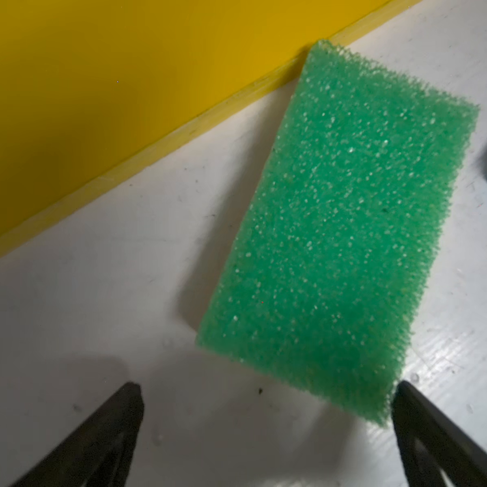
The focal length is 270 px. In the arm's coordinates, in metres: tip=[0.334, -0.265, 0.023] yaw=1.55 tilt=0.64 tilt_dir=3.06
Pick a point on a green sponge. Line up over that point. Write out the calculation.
Green sponge: at (332, 227)
Where the gripper would land: (261, 383)
Error right in the image ≈ 0.024 m
Error up in the image ≈ 0.054 m
Image right, in the arm's axes = (cos(yaw), sin(yaw)) = (cos(1.55), sin(1.55)) = (0.021, 1.000)
Image up, in the arm's axes = (-sin(yaw), cos(yaw)) = (-1.000, 0.021)
Move = error right · image right + error up · image up = 0.024 · (0.021, 1.000) + 0.054 · (-1.000, 0.021) = (-0.053, 0.025) m
New position = tip + move = (0.334, -0.265) + (-0.053, 0.025) = (0.281, -0.240) m
Length of the move = √((-0.053)² + 0.025²) = 0.059 m
Lined up already (within 0.02 m)? 0.059 ≥ 0.02, so no
